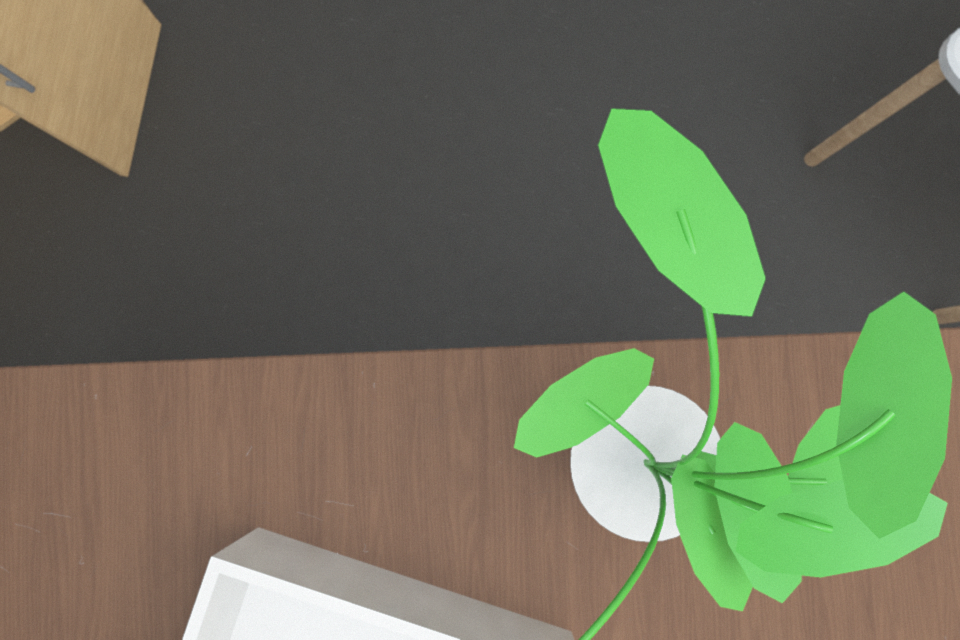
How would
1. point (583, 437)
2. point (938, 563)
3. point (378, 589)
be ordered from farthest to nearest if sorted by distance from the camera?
point (938, 563) > point (378, 589) > point (583, 437)

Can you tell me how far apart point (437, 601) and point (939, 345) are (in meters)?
0.46

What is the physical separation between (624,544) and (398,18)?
1.16 m

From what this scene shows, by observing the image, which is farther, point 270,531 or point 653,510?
point 270,531

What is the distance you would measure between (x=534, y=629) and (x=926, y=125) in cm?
131.4

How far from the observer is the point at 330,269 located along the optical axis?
4.724 feet

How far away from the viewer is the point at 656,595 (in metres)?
0.69

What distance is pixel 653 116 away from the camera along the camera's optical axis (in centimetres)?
33.1

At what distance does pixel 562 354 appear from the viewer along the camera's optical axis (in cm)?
70.6

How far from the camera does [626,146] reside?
0.33 meters

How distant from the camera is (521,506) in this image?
0.69 meters

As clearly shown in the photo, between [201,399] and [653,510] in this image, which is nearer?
[653,510]

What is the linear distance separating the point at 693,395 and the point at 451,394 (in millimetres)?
224

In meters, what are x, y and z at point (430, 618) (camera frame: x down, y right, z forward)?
(0.234, -0.039, 0.594)

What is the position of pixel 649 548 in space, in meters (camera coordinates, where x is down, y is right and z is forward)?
(0.125, 0.093, 0.415)

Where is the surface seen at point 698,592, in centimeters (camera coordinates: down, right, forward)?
(24.7, 19.8, 68.6)

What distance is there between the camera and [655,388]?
59.5 centimetres

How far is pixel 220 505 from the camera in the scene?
2.279 ft

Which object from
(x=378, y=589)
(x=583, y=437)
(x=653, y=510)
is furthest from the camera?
(x=378, y=589)

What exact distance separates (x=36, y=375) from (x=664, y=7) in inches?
50.50

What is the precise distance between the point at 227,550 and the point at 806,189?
4.138 ft

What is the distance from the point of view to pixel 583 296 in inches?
56.42

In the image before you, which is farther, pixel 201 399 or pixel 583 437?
pixel 201 399
